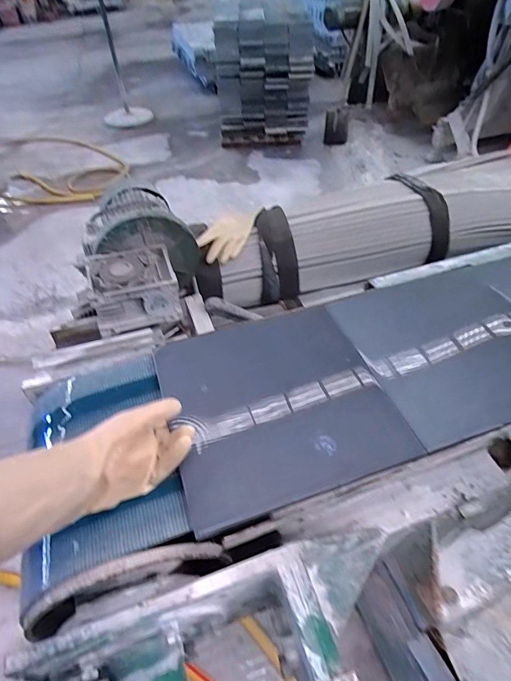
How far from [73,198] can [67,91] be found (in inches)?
25.69

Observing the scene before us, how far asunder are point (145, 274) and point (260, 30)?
1864mm

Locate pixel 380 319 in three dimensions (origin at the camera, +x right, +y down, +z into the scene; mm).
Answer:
(216, -36, 701)

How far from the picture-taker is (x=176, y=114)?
2460 millimetres

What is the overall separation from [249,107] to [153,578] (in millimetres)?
2415

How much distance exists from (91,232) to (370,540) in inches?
28.32

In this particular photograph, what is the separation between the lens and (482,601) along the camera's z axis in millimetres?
722

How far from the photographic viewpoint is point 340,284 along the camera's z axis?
1045mm

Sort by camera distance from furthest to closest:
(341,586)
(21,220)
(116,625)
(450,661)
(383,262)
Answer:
(21,220) → (383,262) → (450,661) → (341,586) → (116,625)

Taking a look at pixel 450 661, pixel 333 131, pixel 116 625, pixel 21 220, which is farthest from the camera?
pixel 333 131

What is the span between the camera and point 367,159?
2.463 metres

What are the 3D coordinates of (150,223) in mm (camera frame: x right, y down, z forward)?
(-191, -214, 742)

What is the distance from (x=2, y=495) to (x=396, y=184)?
40.77 inches

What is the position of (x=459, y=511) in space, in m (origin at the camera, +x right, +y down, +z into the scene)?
(0.315, 0.263, 0.628)

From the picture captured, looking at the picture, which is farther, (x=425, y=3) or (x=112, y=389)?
(x=425, y=3)

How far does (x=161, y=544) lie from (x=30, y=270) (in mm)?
1598

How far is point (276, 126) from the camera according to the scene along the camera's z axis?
2360 mm

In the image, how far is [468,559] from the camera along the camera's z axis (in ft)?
2.498

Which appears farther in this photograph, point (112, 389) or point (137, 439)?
point (112, 389)

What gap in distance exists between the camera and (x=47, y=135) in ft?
6.860

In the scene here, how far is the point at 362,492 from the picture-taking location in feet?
2.131

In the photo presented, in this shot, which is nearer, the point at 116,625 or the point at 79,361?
the point at 116,625

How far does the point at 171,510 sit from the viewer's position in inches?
19.37
